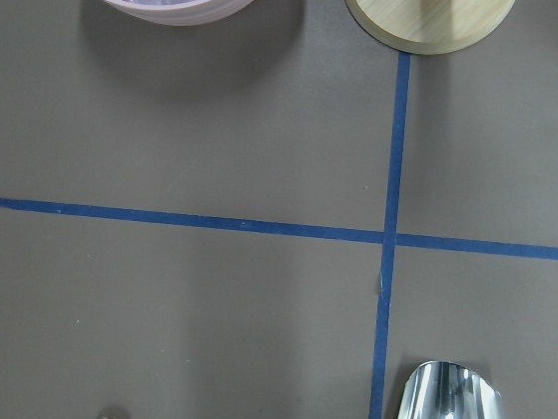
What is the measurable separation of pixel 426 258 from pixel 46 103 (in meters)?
0.366

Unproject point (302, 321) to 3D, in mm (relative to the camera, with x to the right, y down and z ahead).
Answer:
(20, 94, 391)

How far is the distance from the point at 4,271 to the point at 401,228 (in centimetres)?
35.3

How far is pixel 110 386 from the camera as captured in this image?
0.400m

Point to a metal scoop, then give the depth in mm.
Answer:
(449, 406), 364 mm

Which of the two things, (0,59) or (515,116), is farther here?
(0,59)

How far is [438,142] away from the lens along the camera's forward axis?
0.391 metres

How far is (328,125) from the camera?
0.400 metres

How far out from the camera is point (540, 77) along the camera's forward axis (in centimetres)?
38.8

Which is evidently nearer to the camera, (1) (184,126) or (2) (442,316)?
(2) (442,316)

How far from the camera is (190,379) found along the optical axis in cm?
39.5

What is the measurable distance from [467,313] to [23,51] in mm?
459

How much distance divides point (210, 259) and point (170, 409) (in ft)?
0.430

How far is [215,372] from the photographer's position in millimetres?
394

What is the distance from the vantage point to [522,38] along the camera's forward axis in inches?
15.39

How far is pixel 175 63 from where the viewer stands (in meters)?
0.415

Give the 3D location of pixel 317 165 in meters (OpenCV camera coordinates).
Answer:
(0.034, -0.038, 0.398)

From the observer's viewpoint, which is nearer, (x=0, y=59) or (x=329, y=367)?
(x=329, y=367)
